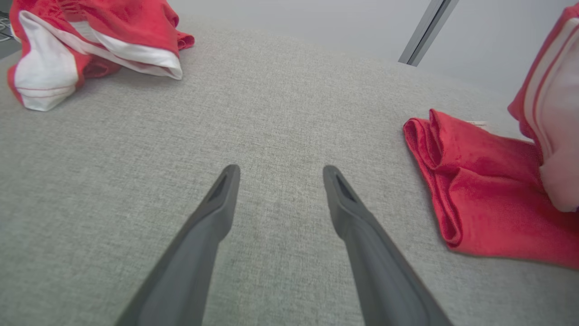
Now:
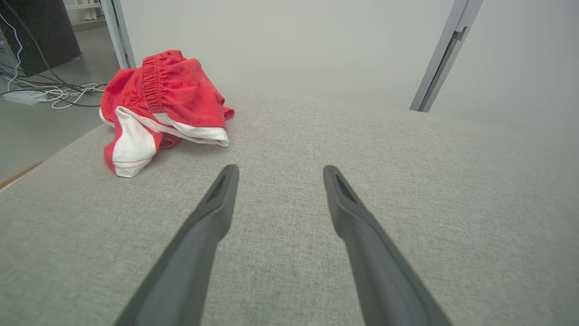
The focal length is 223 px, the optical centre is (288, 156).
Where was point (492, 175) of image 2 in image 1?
hidden
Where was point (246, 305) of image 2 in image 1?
hidden
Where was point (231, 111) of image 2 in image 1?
[190, 38]
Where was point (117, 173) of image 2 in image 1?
[26, 104]
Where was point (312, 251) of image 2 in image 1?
[281, 209]
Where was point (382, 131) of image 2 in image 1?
[371, 78]
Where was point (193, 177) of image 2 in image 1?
[130, 114]
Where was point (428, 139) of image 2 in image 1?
[419, 91]
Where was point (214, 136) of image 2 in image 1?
[159, 62]
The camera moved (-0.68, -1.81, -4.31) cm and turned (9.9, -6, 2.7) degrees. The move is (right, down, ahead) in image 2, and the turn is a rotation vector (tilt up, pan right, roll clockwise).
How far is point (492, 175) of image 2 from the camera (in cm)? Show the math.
Same point in image 1: hidden, so can't triangulate
Depth: about 25.8 cm
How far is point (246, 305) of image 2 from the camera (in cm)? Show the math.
Same point in image 1: hidden, so can't triangulate
Depth: about 14.6 cm
